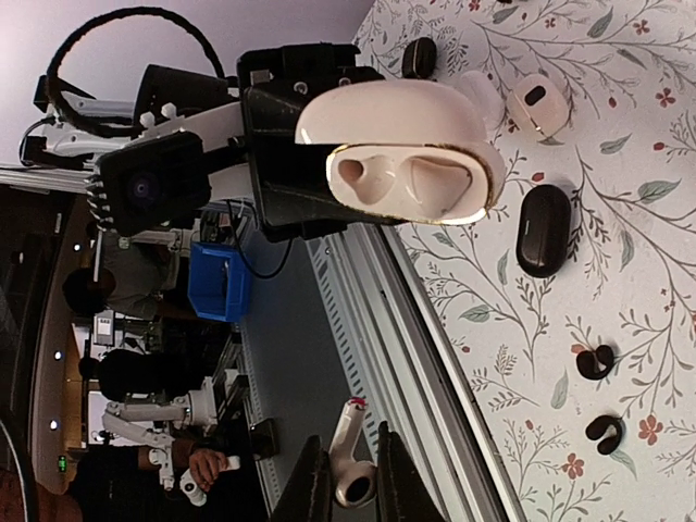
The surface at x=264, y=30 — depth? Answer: Depth: 0.546 m.
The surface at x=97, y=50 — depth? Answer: Depth: 0.465 m.
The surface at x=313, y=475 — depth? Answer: Depth: 0.068 m.
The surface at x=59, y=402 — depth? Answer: Depth: 3.037 m.
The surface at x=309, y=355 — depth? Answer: Depth: 0.545 m.
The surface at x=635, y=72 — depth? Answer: Depth: 0.186 m.
